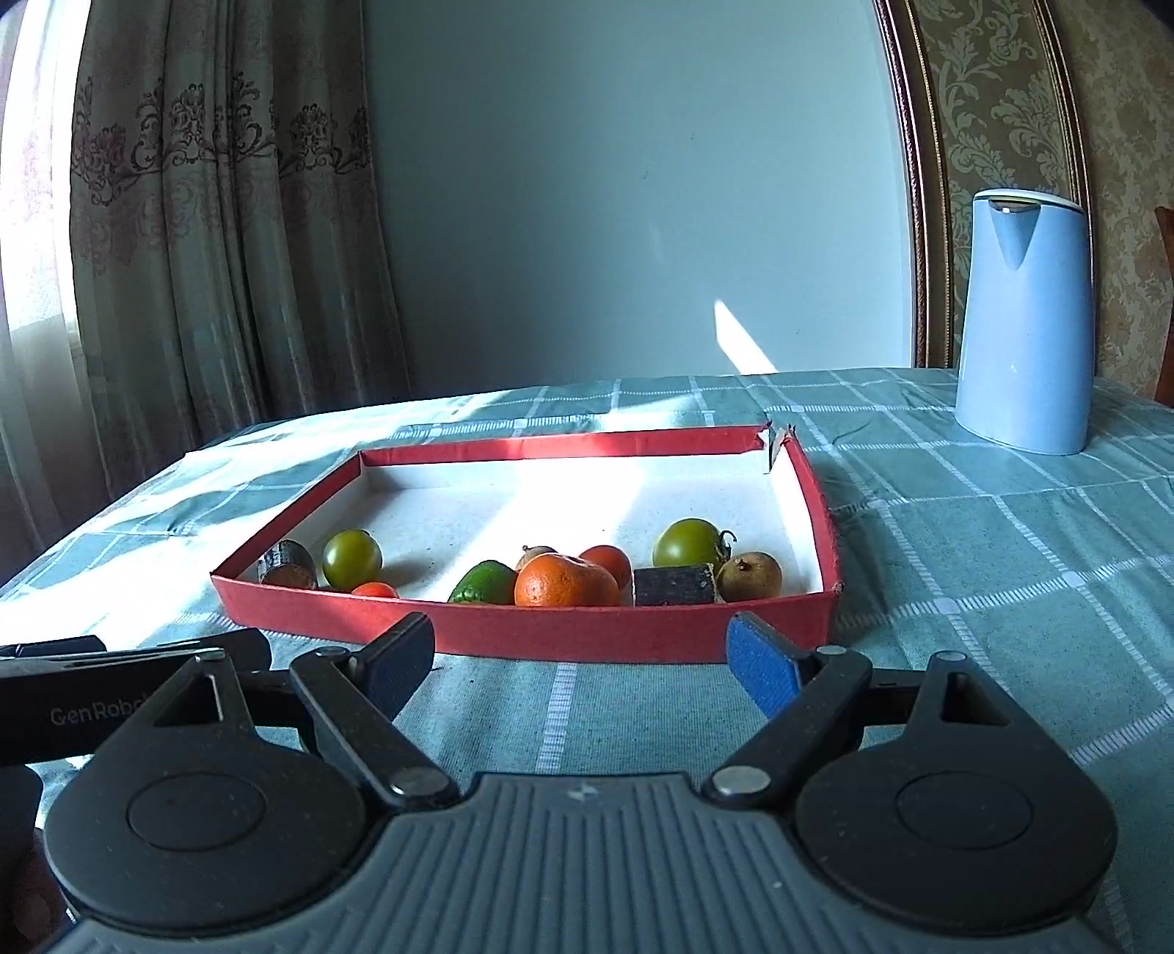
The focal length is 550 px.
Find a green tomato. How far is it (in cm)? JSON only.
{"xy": [690, 543], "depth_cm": 24.8}
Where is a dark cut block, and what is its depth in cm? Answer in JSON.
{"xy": [676, 585], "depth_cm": 21.2}
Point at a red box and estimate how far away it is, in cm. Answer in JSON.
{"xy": [630, 638], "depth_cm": 20.9}
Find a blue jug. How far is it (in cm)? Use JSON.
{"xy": [1023, 330], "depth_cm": 33.5}
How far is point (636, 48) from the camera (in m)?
0.877
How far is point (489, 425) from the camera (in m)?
0.532
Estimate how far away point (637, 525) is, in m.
0.322
